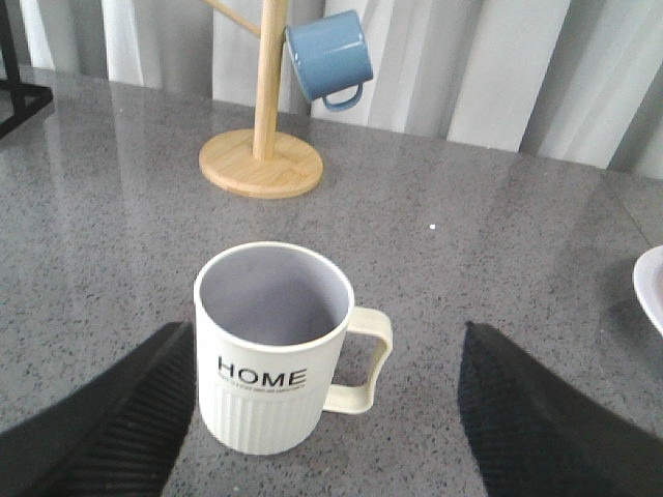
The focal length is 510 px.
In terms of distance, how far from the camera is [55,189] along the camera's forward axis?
18.41 inches

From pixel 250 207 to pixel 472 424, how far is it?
406 mm

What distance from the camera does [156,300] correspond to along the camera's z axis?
38.0 centimetres

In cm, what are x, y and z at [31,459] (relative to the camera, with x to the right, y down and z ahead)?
(-4.0, 3.0, 6.9)

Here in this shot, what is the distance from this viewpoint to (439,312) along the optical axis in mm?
416

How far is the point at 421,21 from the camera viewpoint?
1.961 feet

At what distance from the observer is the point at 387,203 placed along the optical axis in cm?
53.6

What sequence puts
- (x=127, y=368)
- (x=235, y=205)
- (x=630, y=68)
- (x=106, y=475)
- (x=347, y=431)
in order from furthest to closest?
(x=630, y=68) > (x=235, y=205) > (x=347, y=431) > (x=127, y=368) > (x=106, y=475)

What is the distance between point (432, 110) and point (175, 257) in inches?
16.15

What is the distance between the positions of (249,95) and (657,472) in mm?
660

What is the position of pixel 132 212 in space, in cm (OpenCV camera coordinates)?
(-17.5, -2.1, 45.7)

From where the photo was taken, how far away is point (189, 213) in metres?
0.47

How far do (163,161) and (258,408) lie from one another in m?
0.34

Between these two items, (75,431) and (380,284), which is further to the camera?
(380,284)

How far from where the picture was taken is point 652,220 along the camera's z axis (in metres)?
0.59

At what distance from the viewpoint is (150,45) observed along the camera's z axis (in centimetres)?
64.9

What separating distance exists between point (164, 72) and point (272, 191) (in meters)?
0.29

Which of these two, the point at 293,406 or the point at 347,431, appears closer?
the point at 293,406

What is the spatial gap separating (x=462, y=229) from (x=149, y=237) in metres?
0.30

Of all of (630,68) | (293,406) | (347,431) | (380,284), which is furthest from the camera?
(630,68)

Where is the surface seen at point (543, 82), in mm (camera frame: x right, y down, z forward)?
(268, -192, 640)

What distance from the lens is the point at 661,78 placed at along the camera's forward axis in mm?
633

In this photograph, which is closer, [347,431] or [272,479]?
[272,479]
